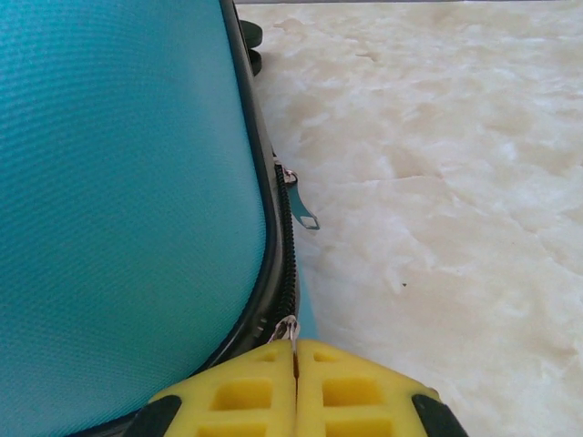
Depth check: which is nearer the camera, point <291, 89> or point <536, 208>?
Pretty sure it's point <536, 208>.
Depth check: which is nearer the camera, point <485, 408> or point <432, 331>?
Pretty sure it's point <485, 408>.
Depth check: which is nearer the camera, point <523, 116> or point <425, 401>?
Pretty sure it's point <425, 401>.
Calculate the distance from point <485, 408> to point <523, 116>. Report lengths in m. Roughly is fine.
0.21 meters
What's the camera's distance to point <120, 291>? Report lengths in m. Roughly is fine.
Its depth is about 0.08 meters.
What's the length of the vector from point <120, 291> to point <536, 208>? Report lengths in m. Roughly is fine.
My estimate is 0.24 meters.
